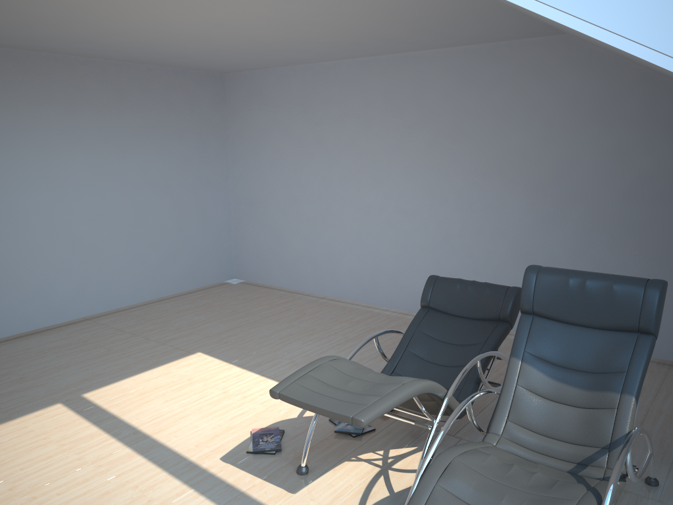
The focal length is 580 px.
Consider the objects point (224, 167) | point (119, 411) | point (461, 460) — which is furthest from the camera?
point (224, 167)

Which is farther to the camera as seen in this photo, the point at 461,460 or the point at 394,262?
the point at 394,262

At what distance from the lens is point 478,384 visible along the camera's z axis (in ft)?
12.4

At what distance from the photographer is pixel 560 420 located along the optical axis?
3077 mm

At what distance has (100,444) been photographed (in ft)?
12.9

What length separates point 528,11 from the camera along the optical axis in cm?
309

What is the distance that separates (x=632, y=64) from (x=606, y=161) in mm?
845

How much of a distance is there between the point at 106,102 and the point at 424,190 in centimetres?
375

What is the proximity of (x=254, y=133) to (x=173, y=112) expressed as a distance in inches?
42.8

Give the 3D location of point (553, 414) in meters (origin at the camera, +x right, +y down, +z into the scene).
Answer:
(1.16, 0.86, 3.11)

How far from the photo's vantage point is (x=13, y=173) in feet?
19.5

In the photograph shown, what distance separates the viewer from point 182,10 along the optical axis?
4.21 metres

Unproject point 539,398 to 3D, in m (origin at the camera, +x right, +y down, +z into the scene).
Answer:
(1.11, 0.80, 3.18)

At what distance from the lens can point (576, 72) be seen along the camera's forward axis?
17.4ft

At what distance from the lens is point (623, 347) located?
3087mm

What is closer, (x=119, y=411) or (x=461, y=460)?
(x=461, y=460)

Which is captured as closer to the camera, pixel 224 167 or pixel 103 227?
pixel 103 227

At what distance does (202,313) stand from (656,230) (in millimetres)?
4872

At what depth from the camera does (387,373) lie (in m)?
4.08

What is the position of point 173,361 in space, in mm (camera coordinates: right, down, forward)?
(-1516, 1014, 5432)

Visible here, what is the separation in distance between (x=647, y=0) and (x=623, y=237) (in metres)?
4.51

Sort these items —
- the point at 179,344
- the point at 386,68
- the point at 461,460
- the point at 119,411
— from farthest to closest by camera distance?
the point at 386,68, the point at 179,344, the point at 119,411, the point at 461,460

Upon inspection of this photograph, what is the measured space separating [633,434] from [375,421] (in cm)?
193
